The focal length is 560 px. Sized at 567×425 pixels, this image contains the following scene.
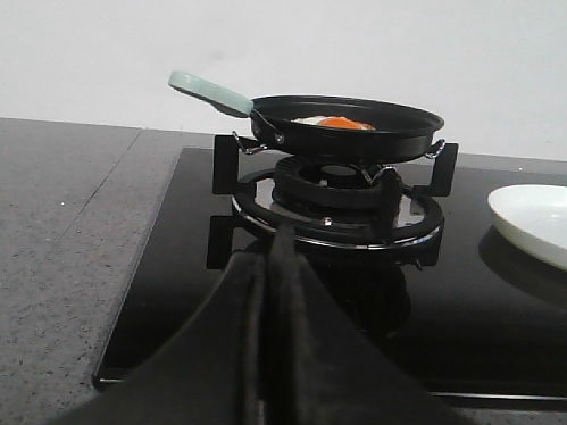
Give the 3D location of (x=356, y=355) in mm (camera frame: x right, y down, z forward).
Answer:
(10, 20, 80)

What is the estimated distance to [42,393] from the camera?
0.820 ft

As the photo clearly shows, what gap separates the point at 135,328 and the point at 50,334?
0.138ft

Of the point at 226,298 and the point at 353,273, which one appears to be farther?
the point at 353,273

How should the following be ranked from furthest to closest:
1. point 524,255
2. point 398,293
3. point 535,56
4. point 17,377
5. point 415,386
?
point 535,56, point 524,255, point 398,293, point 17,377, point 415,386

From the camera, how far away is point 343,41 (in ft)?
2.299

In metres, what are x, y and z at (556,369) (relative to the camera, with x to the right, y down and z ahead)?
(0.139, 0.080, 0.298)

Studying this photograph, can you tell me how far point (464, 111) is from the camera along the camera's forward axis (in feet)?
2.455

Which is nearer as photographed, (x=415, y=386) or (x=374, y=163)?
(x=415, y=386)

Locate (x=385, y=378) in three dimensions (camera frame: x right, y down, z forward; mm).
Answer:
(13, 21, 73)

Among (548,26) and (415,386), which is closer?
(415,386)

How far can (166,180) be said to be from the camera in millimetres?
537

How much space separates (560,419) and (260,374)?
22.5cm

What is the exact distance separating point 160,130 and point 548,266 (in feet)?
1.620

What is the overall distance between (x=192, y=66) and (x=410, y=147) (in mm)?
387

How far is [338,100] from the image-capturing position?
20.97 inches

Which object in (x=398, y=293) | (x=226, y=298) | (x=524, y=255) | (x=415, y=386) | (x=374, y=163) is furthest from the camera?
(x=524, y=255)

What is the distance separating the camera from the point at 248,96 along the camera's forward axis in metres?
0.719

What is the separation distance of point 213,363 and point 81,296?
0.275 meters

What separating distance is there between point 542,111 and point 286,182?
18.86 inches

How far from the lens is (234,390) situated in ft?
0.223

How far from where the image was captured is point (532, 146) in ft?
2.538

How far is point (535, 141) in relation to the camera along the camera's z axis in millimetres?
772
